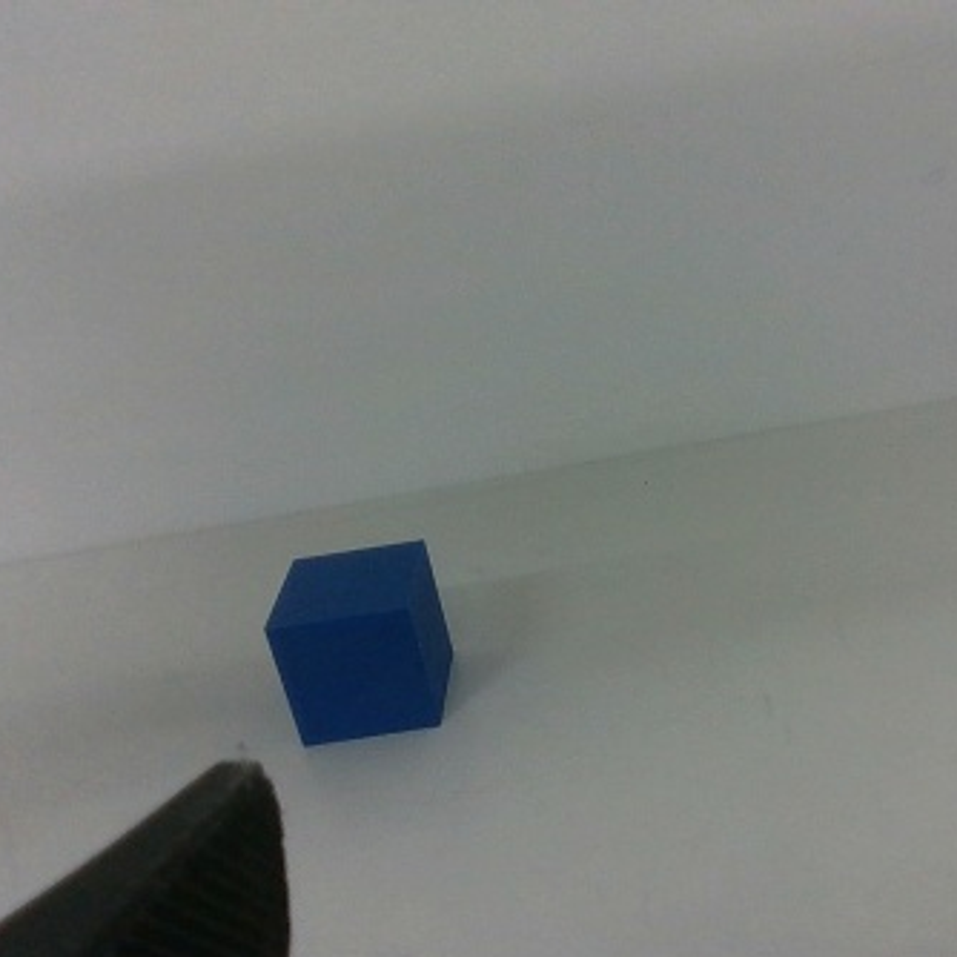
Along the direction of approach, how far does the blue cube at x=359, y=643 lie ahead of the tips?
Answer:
Roughly 0.302 m
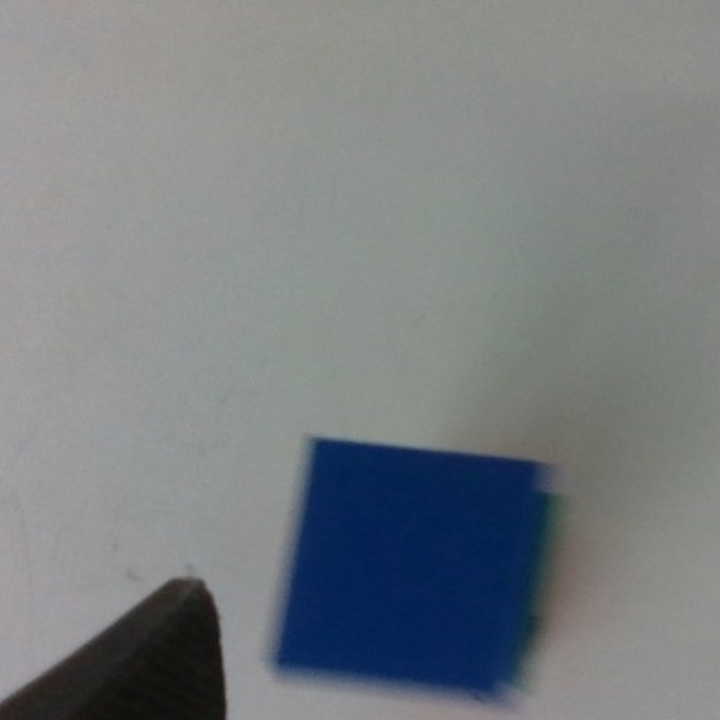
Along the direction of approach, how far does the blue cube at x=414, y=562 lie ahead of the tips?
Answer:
Roughly 0.093 m
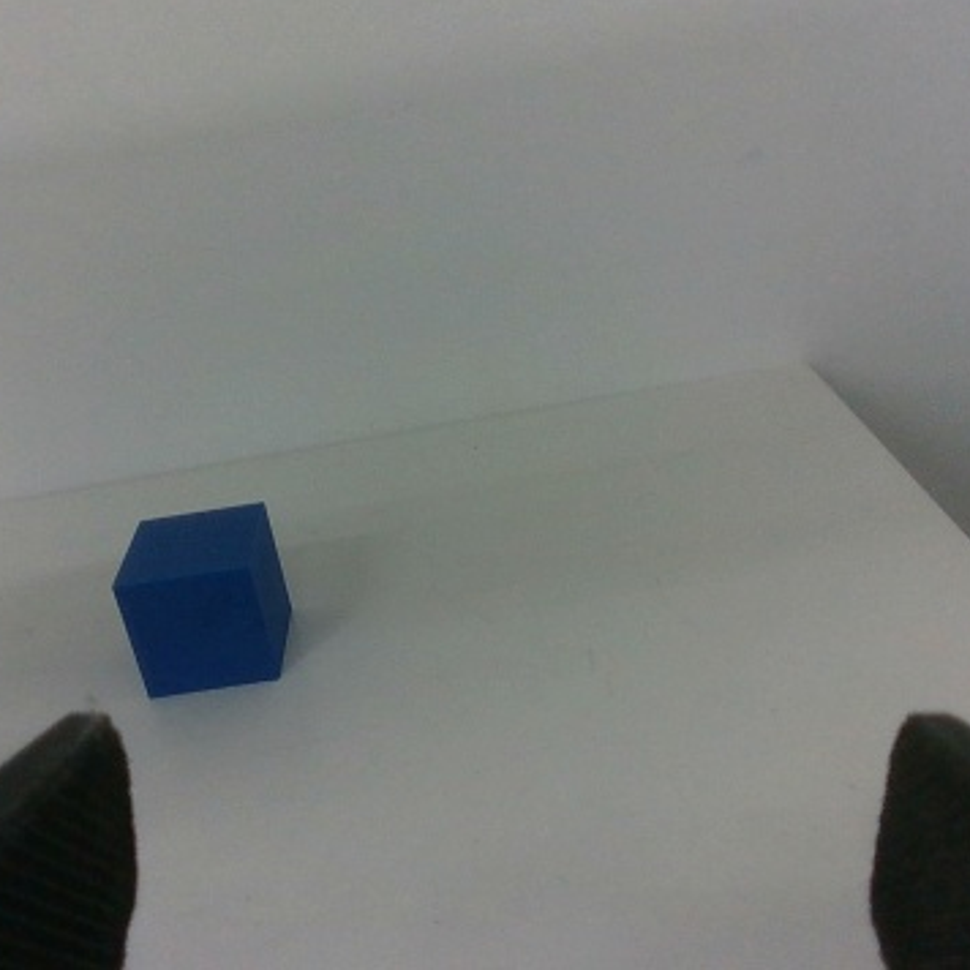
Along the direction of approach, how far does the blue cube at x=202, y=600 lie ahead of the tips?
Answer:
Roughly 0.303 m
